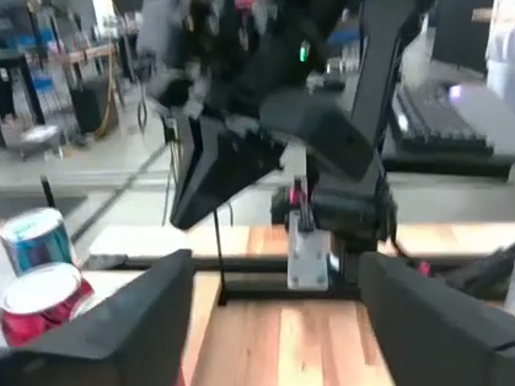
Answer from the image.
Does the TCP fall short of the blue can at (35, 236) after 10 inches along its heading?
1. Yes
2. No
2
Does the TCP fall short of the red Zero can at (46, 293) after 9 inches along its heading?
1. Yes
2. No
2
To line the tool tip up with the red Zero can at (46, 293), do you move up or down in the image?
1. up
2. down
2
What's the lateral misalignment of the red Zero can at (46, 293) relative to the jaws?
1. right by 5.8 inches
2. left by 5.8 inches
2
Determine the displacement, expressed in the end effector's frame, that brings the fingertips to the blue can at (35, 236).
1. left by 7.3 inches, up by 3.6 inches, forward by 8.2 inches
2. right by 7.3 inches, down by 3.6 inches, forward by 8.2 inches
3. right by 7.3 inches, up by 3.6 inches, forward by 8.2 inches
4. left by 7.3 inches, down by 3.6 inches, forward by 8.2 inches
4
